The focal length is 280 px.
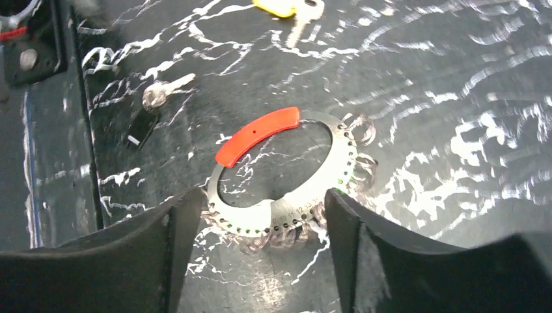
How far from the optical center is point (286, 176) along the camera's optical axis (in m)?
0.238

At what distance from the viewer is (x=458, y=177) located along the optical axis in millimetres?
215

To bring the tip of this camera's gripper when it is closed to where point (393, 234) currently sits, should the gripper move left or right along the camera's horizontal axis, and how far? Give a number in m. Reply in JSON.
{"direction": "right", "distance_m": 0.041}

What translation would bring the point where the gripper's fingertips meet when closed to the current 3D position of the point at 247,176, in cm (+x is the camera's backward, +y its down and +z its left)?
(-9.5, -0.3, 1.8)

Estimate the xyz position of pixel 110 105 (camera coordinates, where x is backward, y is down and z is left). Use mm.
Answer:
(-282, -54, 167)

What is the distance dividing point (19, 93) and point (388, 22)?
1.270 feet

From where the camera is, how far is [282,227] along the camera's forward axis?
231 millimetres

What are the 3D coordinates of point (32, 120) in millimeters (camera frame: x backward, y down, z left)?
(-299, -42, 261)

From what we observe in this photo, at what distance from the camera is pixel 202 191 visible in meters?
0.248

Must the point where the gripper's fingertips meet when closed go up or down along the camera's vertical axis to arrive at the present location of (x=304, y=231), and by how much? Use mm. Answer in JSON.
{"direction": "down", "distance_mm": 41}

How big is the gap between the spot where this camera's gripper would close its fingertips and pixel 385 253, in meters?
0.084

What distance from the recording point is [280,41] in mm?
262

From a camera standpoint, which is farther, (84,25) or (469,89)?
(84,25)

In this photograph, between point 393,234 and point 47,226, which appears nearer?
point 393,234

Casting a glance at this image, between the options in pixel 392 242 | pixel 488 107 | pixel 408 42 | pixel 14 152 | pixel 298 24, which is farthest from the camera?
pixel 14 152

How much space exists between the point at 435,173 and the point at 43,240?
1.172ft

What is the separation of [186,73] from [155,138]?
6.9 cm

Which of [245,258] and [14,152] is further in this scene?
[14,152]

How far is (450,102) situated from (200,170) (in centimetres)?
21.8

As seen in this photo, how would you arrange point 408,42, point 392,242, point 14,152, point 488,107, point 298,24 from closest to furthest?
point 392,242, point 488,107, point 408,42, point 298,24, point 14,152

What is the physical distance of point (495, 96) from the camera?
0.221 meters

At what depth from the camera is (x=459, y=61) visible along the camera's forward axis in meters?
0.230

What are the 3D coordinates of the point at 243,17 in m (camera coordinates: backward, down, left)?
(-0.273, -0.138, 0.032)

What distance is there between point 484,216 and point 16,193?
1.388 feet

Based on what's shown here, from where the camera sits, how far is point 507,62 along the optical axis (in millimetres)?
224

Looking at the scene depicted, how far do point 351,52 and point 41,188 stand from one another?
32.7 centimetres

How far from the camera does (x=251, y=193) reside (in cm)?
24.1
